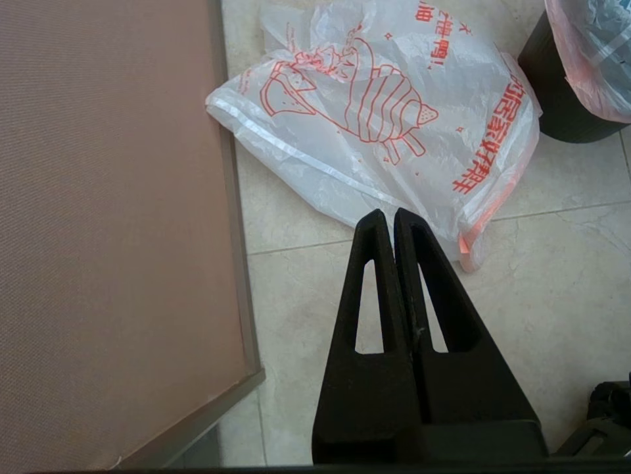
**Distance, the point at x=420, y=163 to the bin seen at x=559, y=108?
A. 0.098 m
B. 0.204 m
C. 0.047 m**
B

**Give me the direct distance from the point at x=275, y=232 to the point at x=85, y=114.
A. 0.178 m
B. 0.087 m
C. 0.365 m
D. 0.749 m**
C

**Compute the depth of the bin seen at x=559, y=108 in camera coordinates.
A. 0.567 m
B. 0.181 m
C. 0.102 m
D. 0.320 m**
A

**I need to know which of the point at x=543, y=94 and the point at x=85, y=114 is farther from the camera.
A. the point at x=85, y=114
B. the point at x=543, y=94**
B

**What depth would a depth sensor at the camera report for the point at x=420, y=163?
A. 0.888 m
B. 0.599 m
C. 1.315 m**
B

